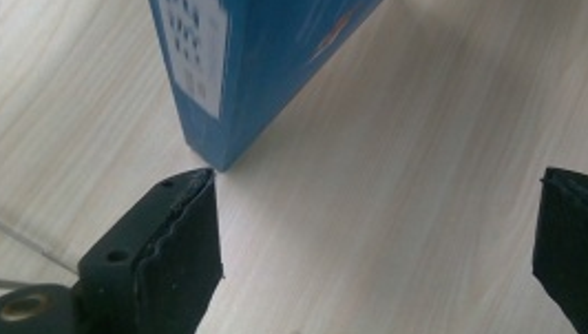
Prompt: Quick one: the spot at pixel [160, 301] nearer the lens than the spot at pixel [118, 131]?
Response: yes

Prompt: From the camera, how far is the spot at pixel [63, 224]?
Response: Around 0.276 metres.

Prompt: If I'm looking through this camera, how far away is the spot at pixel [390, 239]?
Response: The spot at pixel [390, 239] sits about 0.269 metres away.

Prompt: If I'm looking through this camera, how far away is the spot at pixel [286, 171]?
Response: About 0.282 metres from the camera.

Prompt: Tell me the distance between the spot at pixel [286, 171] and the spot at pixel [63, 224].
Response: It's about 0.127 metres.

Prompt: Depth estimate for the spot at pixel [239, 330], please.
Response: 0.256 metres, roughly.

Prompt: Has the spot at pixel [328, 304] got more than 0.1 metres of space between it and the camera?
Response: yes

